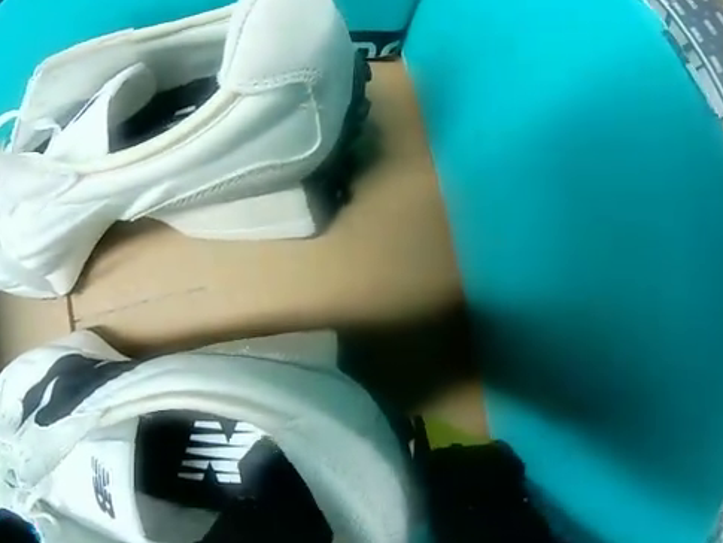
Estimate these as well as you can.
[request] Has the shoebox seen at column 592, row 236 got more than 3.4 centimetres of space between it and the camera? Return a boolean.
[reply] true
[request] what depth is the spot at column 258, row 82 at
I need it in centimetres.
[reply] Approximately 6.8 centimetres.
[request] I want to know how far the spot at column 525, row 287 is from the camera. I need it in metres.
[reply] It's about 0.110 metres away.
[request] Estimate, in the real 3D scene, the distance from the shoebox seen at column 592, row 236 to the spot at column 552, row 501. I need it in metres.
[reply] roughly 0.118 metres
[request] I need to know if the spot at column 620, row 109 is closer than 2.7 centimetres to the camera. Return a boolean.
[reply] false
